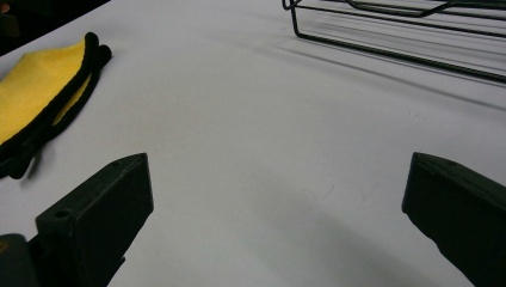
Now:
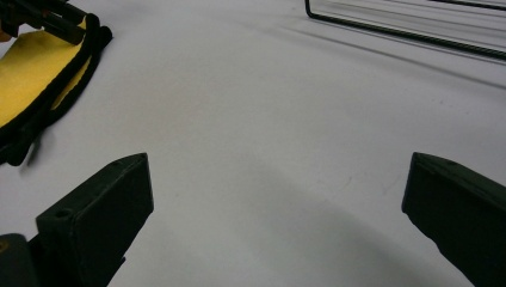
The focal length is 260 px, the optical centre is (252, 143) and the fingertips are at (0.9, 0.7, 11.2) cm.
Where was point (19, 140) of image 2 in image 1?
[21, 154]
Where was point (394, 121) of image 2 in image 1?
[373, 132]
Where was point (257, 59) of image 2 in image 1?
[248, 76]
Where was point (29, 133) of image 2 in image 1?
[30, 147]
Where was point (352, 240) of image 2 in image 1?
[338, 245]
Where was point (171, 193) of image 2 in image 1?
[165, 202]
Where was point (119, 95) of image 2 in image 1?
[117, 111]
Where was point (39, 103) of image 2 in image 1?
[41, 119]
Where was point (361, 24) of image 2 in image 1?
[346, 43]
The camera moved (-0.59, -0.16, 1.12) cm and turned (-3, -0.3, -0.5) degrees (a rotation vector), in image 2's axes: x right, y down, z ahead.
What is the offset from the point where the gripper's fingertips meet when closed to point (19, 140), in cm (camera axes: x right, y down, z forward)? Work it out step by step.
Match in image 1: (21, 154)
Lens distortion: small
Without the rotation = (21, 154) rotated by (3, 0.3, 0.5) degrees = (24, 138)
Parallax in x = 24 - 19 = 5 px, too small to triangulate
Depth by eye ≈ 22.6 cm
Right of the camera ≈ -20.4 cm
Down from the camera ≈ -0.2 cm
Offset = (right, down, depth) - fingertips = (-20.4, -0.2, 22.6) - (0.9, 0.7, 11.2) = (-21.3, -0.9, 11.4) cm
Is that point where the fingertips would close? no
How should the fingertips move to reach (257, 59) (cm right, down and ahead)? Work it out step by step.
Match in image 1: (248, 76)
Lens distortion: small
Without the rotation = (248, 76) rotated by (3, 0.3, 0.5) degrees = (250, 61)
Parallax in x = 250 - 257 = -7 px, too small to triangulate
Depth by eye ≈ 23.8 cm
Right of the camera = (x - centre x) * depth / focal length = (257 - 252) * 23.8 / 260 = 0.5 cm
Down from the camera = (y - centre y) * depth / focal length = (59 - 143) * 23.8 / 260 = -7.7 cm
Offset = (right, down, depth) - fingertips = (0.5, -7.7, 23.8) - (0.9, 0.7, 11.2) = (-0.4, -8.4, 12.6) cm
Is that point where the fingertips would close? no
